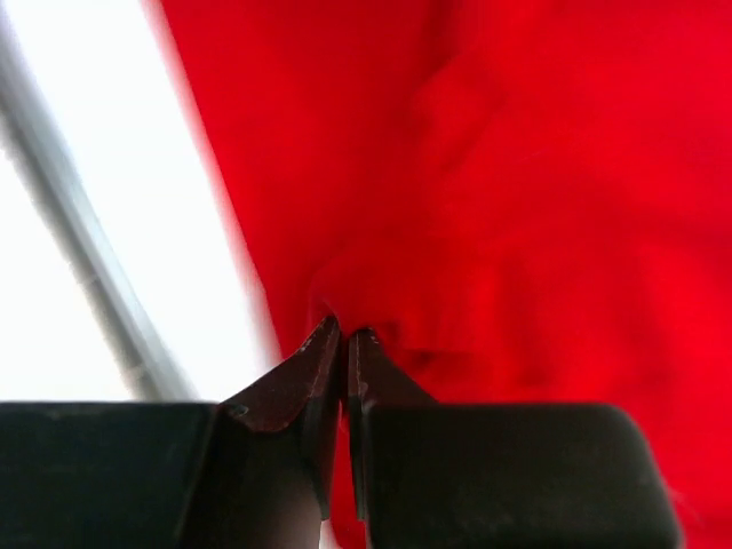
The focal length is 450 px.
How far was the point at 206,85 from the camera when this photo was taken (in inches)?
6.68

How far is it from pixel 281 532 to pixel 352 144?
0.447 feet

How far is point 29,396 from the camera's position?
10.96 inches

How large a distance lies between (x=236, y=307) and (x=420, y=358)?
96mm

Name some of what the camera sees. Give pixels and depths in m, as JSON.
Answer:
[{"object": "red t-shirt", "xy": [514, 206], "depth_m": 0.158}, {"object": "fuzzy grey strip", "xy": [80, 235], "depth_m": 0.229}]

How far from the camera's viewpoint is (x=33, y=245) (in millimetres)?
235

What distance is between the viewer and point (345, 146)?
0.169 m

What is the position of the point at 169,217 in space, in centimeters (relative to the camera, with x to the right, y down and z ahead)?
(-9.1, -2.9, 20.7)

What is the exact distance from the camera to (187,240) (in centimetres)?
20.8

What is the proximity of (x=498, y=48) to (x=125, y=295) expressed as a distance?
20.8 cm

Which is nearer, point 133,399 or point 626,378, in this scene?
point 626,378

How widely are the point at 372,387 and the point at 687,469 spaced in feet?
0.497

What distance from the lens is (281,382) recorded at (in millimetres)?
91

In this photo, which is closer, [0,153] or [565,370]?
[565,370]

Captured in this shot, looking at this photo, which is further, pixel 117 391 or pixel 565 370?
pixel 117 391

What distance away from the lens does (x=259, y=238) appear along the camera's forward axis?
179mm

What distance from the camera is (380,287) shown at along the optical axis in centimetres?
15.5

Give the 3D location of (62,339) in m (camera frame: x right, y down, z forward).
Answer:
(-0.171, 0.033, 0.250)
